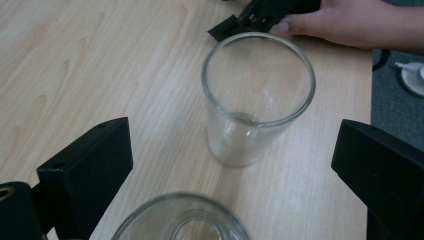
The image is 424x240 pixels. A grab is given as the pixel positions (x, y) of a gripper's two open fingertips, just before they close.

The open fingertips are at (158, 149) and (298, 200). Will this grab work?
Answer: No

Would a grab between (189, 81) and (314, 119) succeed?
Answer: Yes

